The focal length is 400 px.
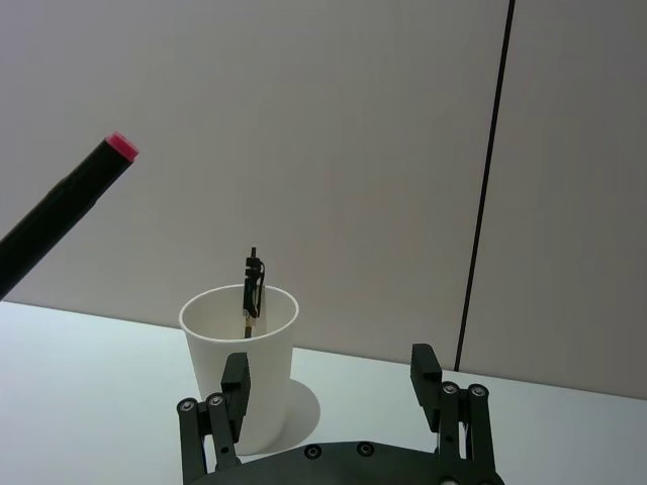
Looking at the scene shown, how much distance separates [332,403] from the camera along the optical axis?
0.370m

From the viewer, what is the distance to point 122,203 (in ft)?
1.427

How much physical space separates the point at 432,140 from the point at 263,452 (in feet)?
0.955

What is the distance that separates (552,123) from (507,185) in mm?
56

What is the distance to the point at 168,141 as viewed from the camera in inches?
15.54

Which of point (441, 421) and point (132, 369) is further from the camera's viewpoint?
point (132, 369)

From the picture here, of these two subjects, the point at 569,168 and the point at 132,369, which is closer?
the point at 569,168

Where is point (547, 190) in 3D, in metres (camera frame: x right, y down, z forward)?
(0.187, -0.043, 0.328)

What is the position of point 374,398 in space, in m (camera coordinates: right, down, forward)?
(0.051, 0.148, 0.376)

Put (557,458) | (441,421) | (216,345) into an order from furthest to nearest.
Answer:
(557,458)
(216,345)
(441,421)

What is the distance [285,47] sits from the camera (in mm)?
336

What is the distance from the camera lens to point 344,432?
338 millimetres

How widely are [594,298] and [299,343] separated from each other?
0.291 m

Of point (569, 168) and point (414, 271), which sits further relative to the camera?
point (414, 271)

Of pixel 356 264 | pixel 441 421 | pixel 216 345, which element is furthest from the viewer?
pixel 356 264

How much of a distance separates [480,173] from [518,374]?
0.693ft

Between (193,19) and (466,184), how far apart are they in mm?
277

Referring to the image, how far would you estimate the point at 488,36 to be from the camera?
29.7 cm

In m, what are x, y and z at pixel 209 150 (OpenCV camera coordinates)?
(-0.109, -0.091, 0.388)

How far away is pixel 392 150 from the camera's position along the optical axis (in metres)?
0.346

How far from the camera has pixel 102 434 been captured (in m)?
0.331

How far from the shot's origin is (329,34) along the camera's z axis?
324 millimetres

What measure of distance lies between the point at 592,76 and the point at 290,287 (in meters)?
0.318
